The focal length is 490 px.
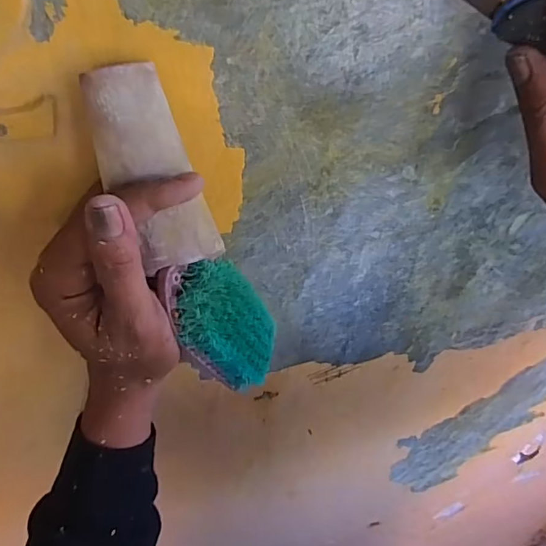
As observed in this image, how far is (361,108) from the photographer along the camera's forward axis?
11.34 inches

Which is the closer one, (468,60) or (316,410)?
(468,60)

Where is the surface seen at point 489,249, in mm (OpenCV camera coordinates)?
(172, -19, 388)

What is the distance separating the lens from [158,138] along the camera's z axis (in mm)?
243

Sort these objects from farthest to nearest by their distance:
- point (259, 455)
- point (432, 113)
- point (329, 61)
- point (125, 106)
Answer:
point (259, 455) → point (432, 113) → point (329, 61) → point (125, 106)

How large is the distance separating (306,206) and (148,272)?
11.9 centimetres

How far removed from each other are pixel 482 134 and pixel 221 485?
18.26 inches

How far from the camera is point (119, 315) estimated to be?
0.24 meters

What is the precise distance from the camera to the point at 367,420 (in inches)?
20.76

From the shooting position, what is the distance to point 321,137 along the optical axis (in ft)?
0.97

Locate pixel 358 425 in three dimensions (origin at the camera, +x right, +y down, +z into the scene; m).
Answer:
(0.092, 0.165, 0.529)

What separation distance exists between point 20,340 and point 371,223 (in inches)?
10.48

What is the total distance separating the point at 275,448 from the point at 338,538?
13.42 inches

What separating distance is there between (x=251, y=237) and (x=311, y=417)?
0.24 metres

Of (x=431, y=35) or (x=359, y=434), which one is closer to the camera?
(x=431, y=35)

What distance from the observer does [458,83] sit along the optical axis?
28.9 cm

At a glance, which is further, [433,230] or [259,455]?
[259,455]

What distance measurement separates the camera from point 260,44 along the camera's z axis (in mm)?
254

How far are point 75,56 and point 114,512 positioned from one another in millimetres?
256

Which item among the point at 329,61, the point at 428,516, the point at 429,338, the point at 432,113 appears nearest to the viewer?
the point at 329,61

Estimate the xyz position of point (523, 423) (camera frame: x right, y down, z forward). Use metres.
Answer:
(0.313, 0.188, 0.607)

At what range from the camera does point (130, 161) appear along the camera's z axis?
0.24 m

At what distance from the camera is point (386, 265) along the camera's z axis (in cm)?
37.8
